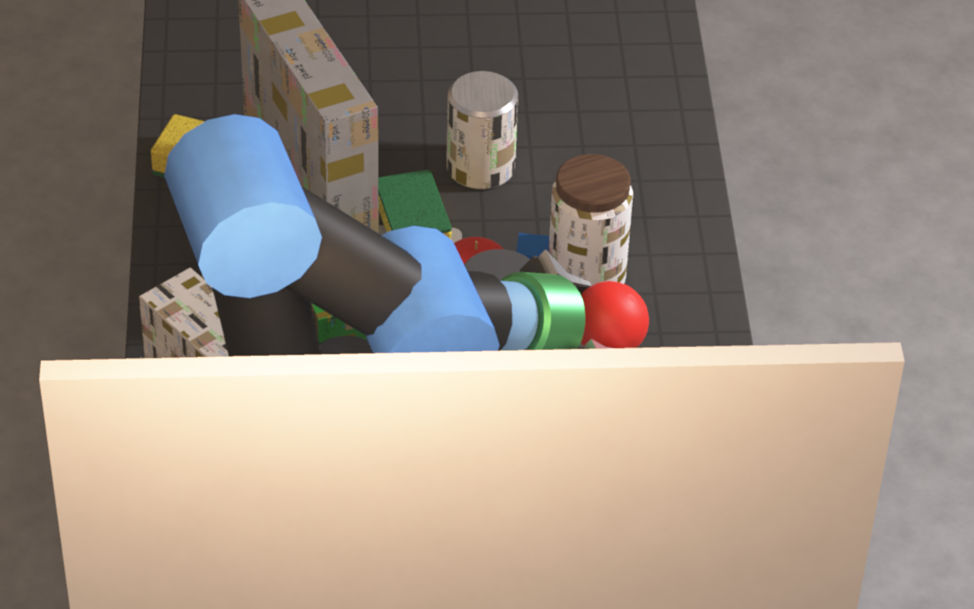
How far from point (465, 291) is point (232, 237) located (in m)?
0.214

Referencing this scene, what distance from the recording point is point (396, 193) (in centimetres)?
289.6

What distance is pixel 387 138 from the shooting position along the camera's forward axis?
9.844 feet

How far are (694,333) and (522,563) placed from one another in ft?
2.009

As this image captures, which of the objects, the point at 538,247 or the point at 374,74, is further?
the point at 374,74

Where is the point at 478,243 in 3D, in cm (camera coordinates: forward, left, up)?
(278.5, 0.9, 6.2)

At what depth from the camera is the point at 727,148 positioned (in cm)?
398.9

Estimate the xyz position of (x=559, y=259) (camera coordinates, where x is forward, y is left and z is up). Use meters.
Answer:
(2.798, -0.074, 0.045)

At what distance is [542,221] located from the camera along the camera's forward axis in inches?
114.70

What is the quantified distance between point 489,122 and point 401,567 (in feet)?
2.478

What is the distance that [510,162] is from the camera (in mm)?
2935

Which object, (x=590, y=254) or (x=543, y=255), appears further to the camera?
(x=590, y=254)

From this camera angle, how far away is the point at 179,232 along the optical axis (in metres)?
2.888

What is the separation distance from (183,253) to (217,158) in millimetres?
709

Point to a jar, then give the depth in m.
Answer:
[591, 218], 2.740 m

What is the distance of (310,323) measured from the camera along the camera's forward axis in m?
2.289

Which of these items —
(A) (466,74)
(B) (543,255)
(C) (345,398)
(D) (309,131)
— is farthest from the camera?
(A) (466,74)

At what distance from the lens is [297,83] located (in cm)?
266.3
